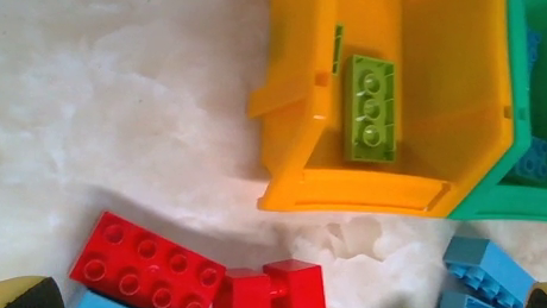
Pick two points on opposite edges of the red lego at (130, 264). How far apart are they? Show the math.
Real size ≈ 6.3 cm
Edge pixels: (86, 244), (211, 302)
Apparent size = √((211 - 86)² + (302 - 244)²) = 138 px
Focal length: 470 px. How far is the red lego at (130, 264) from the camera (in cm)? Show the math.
Distance from the camera = focal length × real size / apparent size = 470 × 6.3 / 138 = 21.5 cm
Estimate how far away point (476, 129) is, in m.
0.255
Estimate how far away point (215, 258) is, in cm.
24.5
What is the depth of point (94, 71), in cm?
23.0
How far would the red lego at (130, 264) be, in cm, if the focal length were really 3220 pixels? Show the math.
Distance from the camera = focal length × real size / apparent size = 3220 × 6.3 / 138 = 147.0 cm
